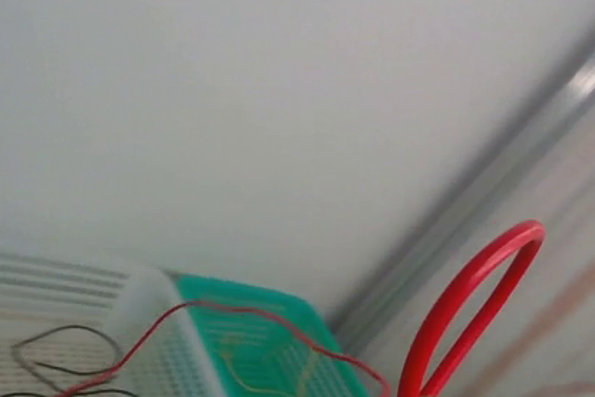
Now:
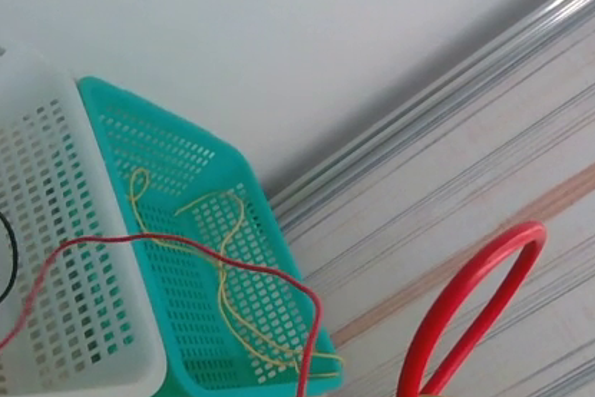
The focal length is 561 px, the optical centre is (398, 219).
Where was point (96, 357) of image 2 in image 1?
out of view
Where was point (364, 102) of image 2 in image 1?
[404, 230]
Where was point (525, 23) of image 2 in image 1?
[523, 139]
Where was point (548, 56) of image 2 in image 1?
[548, 162]
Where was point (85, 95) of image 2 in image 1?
[181, 288]
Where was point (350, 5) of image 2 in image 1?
[371, 164]
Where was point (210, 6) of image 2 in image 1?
[262, 196]
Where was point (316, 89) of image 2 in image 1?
[360, 231]
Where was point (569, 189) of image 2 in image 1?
[591, 275]
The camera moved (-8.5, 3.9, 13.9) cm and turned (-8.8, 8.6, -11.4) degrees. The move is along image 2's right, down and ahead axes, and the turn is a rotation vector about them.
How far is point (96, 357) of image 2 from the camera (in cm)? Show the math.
Match in image 1: out of view, so can't triangulate
Depth ≈ 41.6 cm
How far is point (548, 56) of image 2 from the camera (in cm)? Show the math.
Match in image 1: (548, 162)
Lens distortion: small
Corrected for the turn = (548, 162) rotated by (8.8, -8.6, 11.4) degrees = (480, 99)
Shift in x = 480 - 548 = -68 px
Pixels from centre = 480 - 398 = 82 px
Depth = (focal length · move right - pixels from centre · move ahead) / shift = (561 · (-8.5) - 82 · 13.9) / (-68) = (-4768.5 - 1139.8) / (-68) = -5908.3 / (-68) = 86.9 cm
